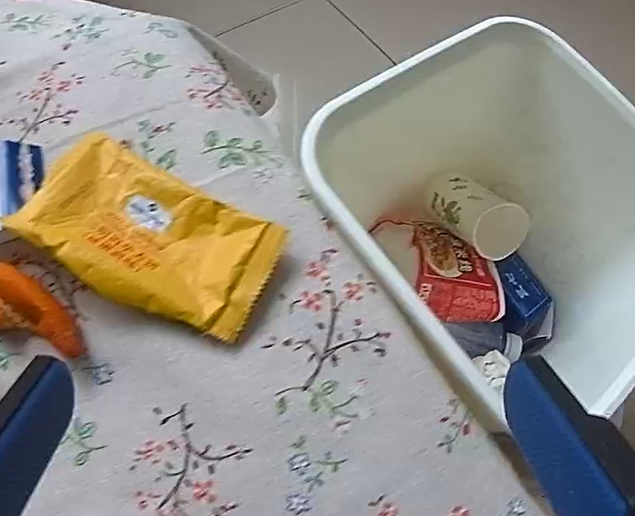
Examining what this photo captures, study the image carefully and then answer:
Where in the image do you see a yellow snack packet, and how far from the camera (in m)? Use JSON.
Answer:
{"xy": [149, 235], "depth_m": 0.240}

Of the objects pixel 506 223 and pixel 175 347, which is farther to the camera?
pixel 506 223

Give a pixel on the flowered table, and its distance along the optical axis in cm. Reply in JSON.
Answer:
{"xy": [225, 496], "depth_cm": 20.4}

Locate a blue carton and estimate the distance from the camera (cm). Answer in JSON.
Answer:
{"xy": [525, 290], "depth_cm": 46.7}

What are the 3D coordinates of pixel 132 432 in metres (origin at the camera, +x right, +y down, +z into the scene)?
(-0.081, 0.079, 0.212)

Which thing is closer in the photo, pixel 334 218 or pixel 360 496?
pixel 360 496

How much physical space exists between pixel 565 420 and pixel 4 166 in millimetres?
273

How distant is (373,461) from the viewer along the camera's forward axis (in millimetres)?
214

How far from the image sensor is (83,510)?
0.196m

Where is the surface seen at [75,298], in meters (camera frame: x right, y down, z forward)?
(-0.117, 0.021, 0.234)

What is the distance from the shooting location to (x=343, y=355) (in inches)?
9.09

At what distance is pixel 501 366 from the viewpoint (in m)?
0.425

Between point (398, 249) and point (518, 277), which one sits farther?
point (518, 277)

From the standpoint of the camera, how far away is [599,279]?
401 millimetres

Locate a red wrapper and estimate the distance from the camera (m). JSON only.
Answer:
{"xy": [458, 273], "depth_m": 0.422}

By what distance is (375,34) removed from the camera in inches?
26.26

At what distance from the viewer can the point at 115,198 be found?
9.58 inches

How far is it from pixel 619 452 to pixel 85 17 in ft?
1.259

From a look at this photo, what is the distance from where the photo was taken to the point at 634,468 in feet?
0.233

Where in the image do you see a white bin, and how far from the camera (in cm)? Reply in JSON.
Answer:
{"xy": [563, 108], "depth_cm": 34.6}

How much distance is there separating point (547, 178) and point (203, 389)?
12.90 inches

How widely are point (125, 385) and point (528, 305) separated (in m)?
0.374

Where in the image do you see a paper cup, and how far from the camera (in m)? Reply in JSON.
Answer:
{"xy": [479, 214], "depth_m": 0.409}
